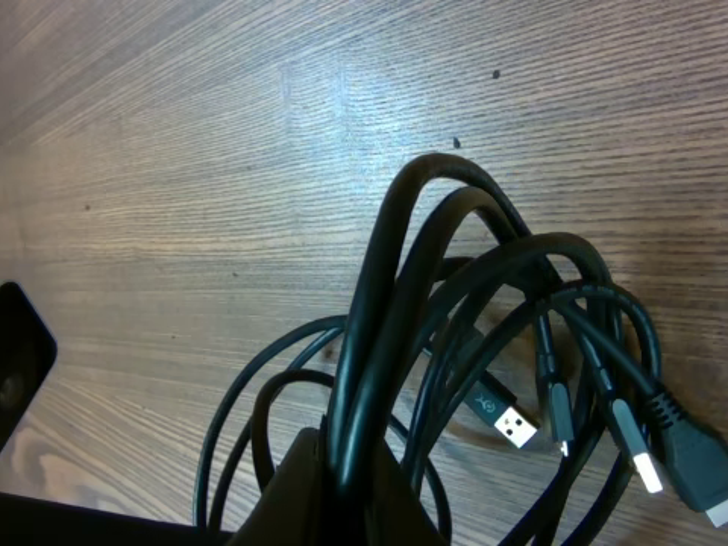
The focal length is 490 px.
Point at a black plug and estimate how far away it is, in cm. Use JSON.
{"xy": [710, 483], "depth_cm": 15.0}
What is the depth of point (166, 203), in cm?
33.0
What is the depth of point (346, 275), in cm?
24.7
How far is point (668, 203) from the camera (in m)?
0.162
